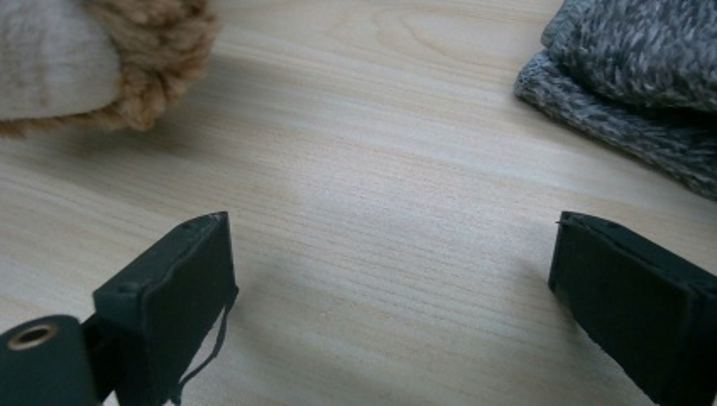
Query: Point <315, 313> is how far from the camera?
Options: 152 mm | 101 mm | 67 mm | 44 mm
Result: 101 mm
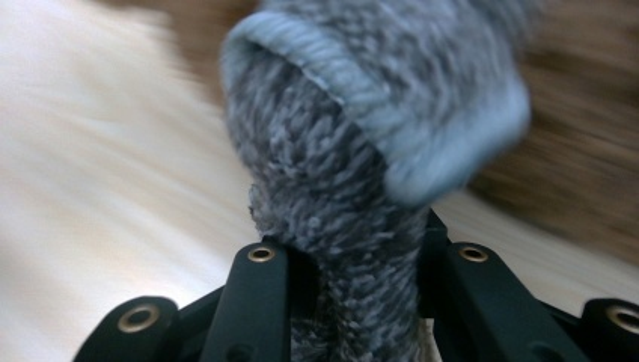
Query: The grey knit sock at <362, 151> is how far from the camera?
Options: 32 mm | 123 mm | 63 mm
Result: 63 mm
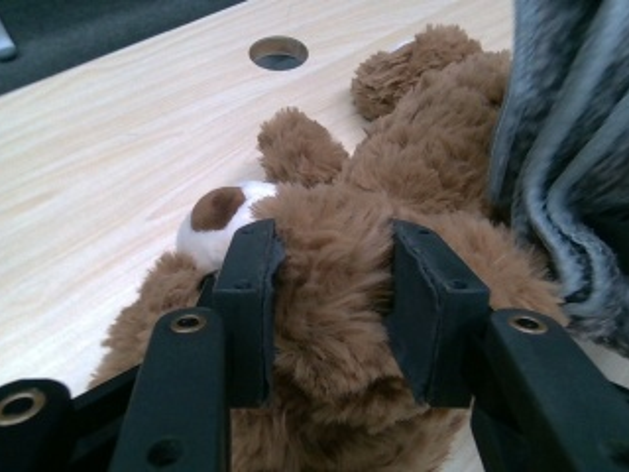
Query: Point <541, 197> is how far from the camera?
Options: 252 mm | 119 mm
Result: 119 mm
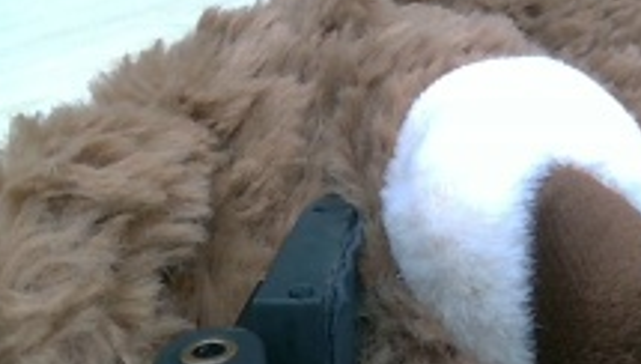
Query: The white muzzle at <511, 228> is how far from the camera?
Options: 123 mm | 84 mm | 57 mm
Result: 84 mm
